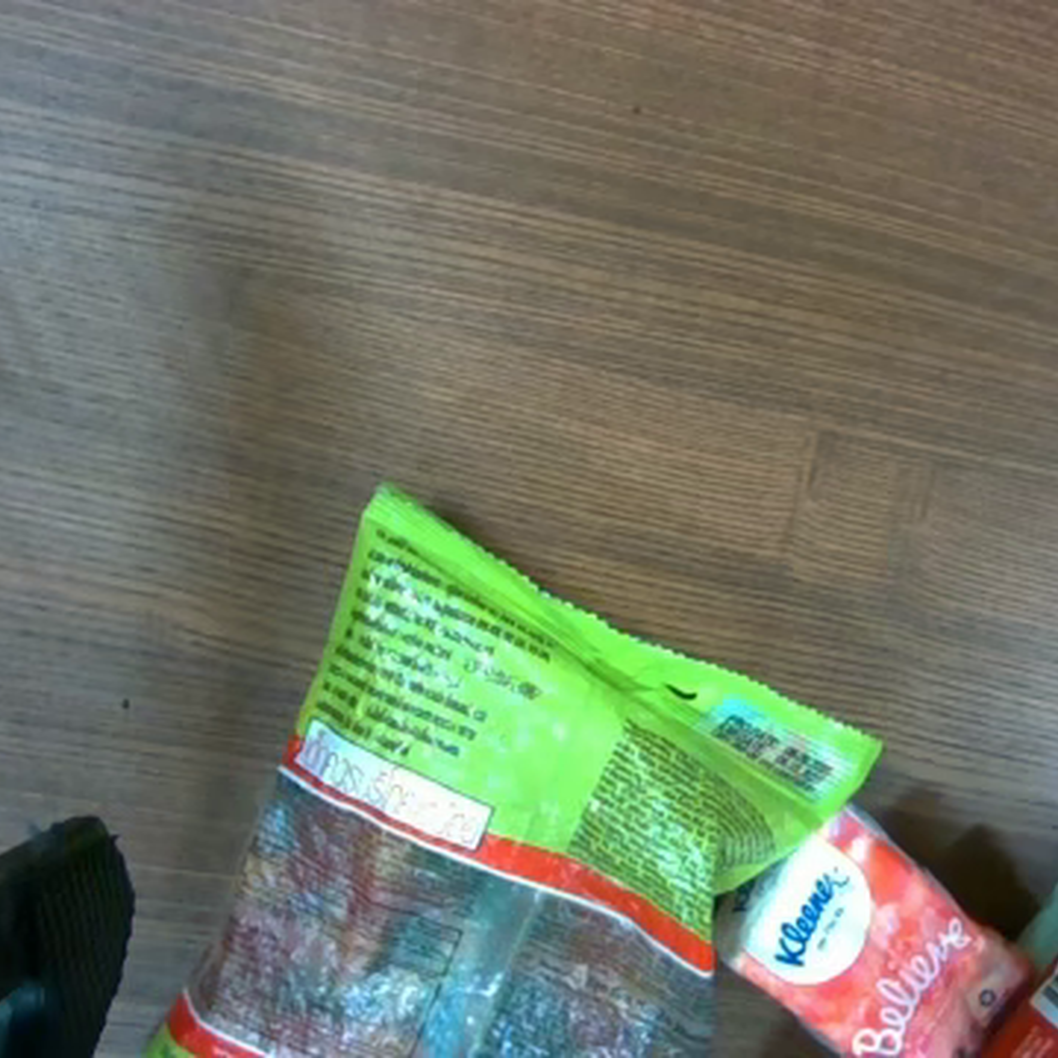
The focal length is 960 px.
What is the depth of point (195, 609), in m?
0.249
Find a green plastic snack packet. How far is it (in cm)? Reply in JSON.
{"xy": [551, 780], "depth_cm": 22.2}
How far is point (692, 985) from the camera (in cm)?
22.4
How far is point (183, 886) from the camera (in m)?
0.247
